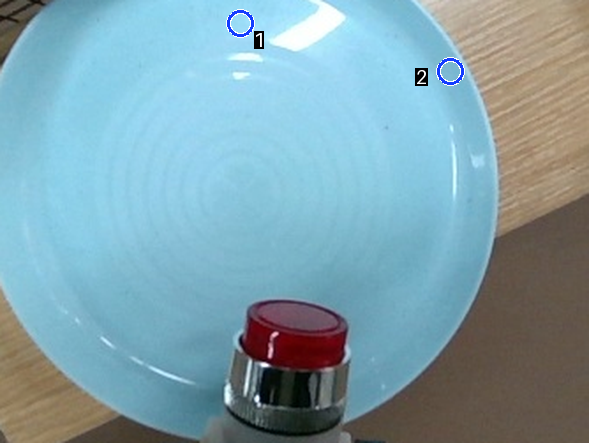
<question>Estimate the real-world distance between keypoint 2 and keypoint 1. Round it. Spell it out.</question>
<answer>Eight centimetres</answer>
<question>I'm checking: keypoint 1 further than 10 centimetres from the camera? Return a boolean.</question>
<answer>True</answer>
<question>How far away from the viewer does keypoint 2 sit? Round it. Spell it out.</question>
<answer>Twenty-four centimetres</answer>
